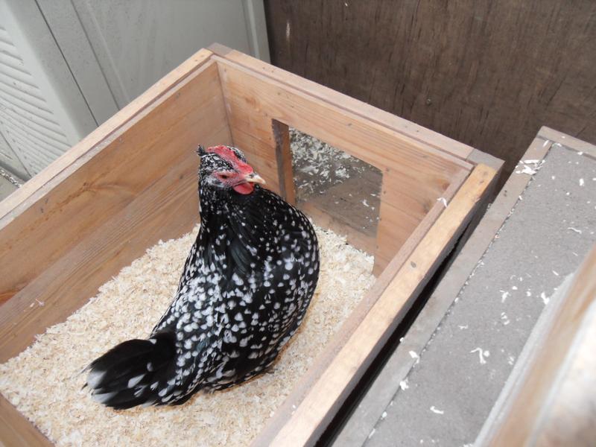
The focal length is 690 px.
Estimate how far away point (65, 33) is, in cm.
100.4
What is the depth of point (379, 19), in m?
1.157
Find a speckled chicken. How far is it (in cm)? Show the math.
Position in the image: (220, 296)
Edges: (151, 403), (281, 200)
Apparent span = sqrt((281 - 151)^2 + (403 - 200)^2) = 241 px
Physical span: about 30.8 cm
Depth = focal length * physical span / apparent span = 690 * 30.8 / 241 = 88.2 cm
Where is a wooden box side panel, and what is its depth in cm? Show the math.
Position in the image: (346, 133)
Edges: (214, 57), (435, 200)
Apparent span = sqrt((435 - 214)^2 + (200 - 57)^2) = 263 px
Physical span: about 37.4 cm
Depth = focal length * physical span / apparent span = 690 * 37.4 / 263 = 98.1 cm
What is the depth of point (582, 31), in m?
0.974
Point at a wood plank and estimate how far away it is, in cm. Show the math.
Position in the image: (347, 102)
Edges: (211, 46), (468, 153)
Apparent span = sqrt((468 - 211)^2 + (153 - 46)^2) = 278 px
Physical span: about 37.8 cm
Depth = focal length * physical span / apparent span = 690 * 37.8 / 278 = 93.8 cm
